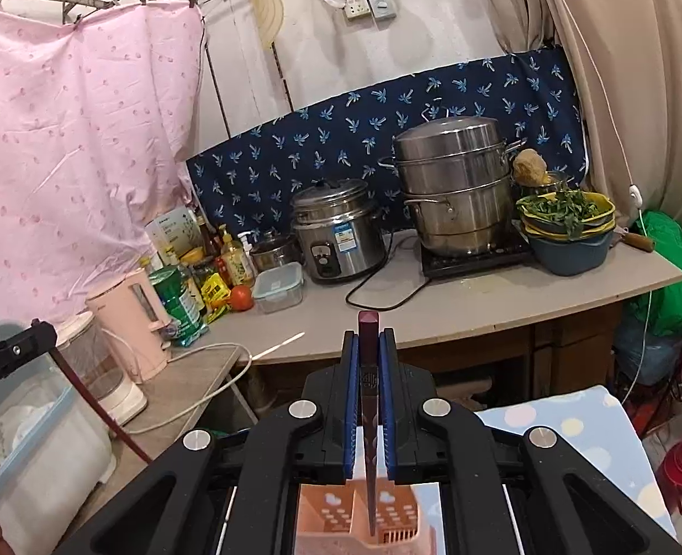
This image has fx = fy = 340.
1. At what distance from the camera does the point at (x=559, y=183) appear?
Around 79.8 cm.
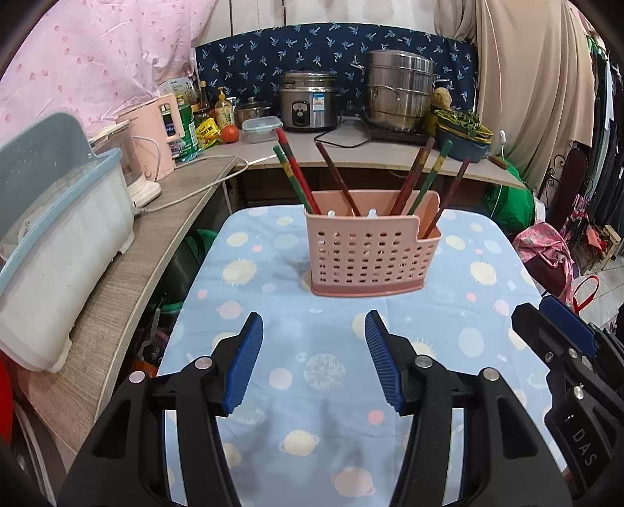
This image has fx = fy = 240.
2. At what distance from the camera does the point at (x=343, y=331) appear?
Around 31.8 cm.
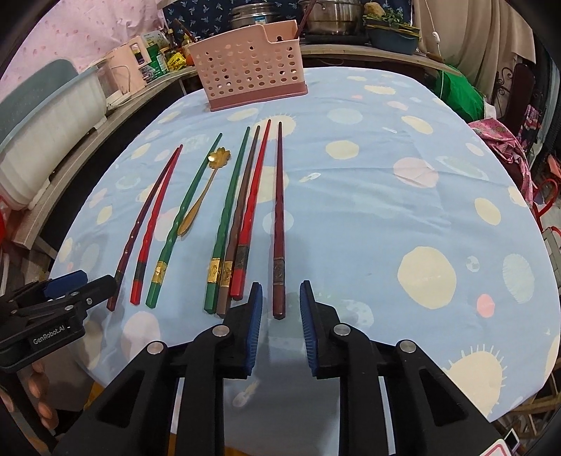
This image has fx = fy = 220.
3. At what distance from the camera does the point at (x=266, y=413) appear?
Around 9.4 cm.
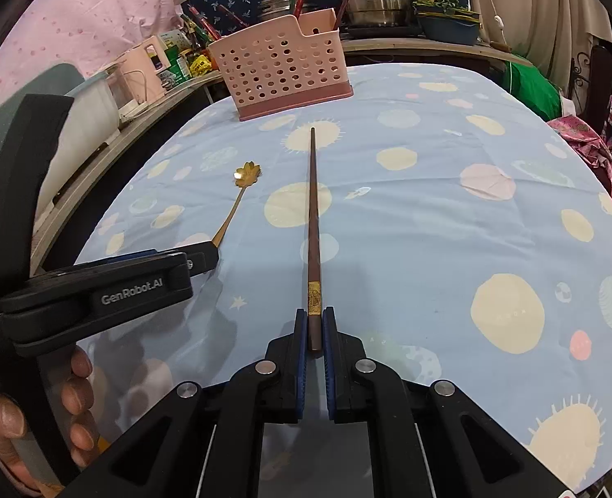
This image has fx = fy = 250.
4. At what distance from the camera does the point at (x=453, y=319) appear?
Around 10.8 cm.
